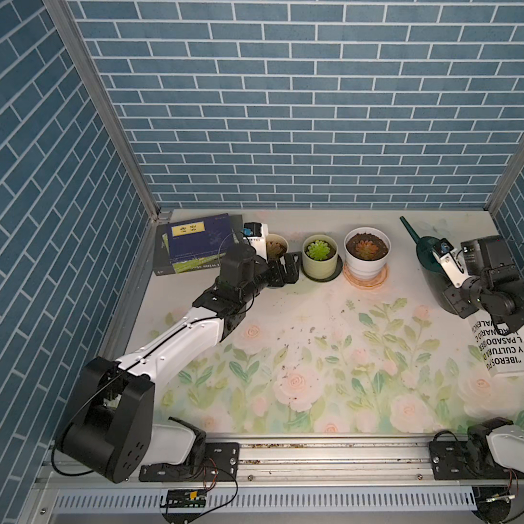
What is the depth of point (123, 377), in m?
0.46
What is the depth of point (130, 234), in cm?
112.2
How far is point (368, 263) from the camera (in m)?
0.99
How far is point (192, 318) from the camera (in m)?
0.58
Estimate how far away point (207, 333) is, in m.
0.57
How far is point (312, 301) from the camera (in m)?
1.01
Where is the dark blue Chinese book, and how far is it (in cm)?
(190, 239), 105.0 cm
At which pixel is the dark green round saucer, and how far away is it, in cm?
(339, 269), 106.1 cm
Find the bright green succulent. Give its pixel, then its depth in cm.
(319, 249), 100.7 cm
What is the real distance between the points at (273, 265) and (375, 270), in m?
0.35
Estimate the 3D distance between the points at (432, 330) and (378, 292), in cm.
17.7
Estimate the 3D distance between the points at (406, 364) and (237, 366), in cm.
42.6
